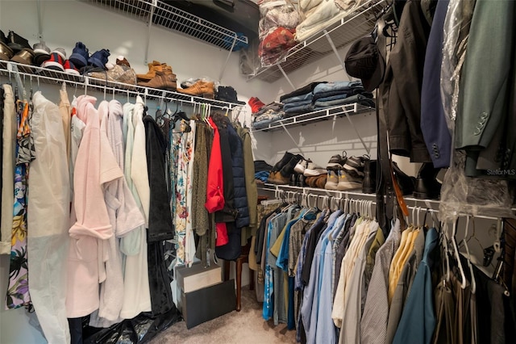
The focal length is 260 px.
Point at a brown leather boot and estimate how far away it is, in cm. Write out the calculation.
Location: (161, 81)
Edges: (138, 82), (176, 80)
Span in pixels = sqrt((176 - 138)^2 + (82 - 80)^2) = 38 px
Actual span ≈ 25.5 cm
Depth = focal length * actual span / span in pixels = 260 * 25.5 / 38 = 174.5 cm
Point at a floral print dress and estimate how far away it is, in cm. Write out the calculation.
Location: (20, 213)
Edges: (17, 307), (25, 102)
Span in pixels = sqrt((25 - 17)^2 + (307 - 102)^2) = 205 px
Actual span ≈ 98.9 cm
Depth = focal length * actual span / span in pixels = 260 * 98.9 / 205 = 125.4 cm
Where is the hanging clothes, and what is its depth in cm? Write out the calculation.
Location: (89, 213)
Edges: (82, 315), (95, 100)
Span in pixels = sqrt((95 - 82)^2 + (315 - 100)^2) = 215 px
Actual span ≈ 110.1 cm
Depth = focal length * actual span / span in pixels = 260 * 110.1 / 215 = 133.1 cm
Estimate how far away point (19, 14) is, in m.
1.553
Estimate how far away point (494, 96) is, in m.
0.725
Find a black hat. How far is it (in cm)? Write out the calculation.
Location: (365, 63)
Edges: (358, 39), (373, 90)
Span in pixels = sqrt((373 - 358)^2 + (90 - 39)^2) = 53 px
Actual span ≈ 22.7 cm
Depth = focal length * actual span / span in pixels = 260 * 22.7 / 53 = 111.4 cm
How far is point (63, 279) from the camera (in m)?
1.310
